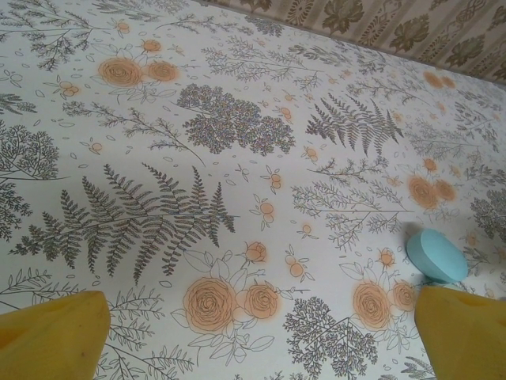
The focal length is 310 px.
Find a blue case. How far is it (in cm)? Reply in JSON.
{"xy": [437, 255], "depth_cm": 30.0}
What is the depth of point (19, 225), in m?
0.212
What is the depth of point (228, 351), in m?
0.219
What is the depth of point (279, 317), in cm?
24.3
